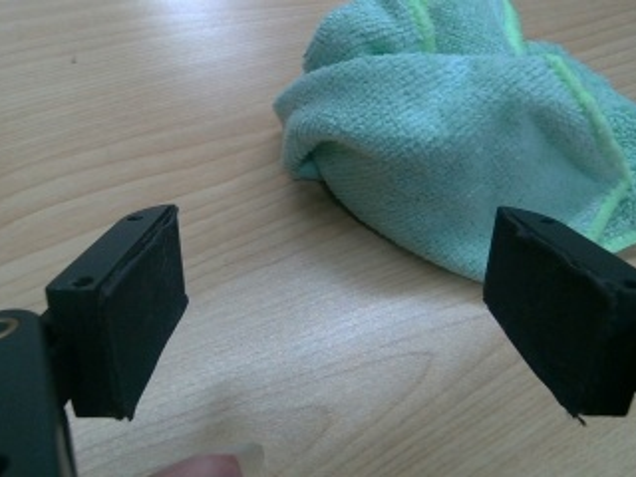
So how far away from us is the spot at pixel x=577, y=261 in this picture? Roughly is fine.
About 8cm
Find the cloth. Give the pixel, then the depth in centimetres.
x=483, y=140, 13cm
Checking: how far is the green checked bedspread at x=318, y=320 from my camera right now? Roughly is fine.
No green checked bedspread visible
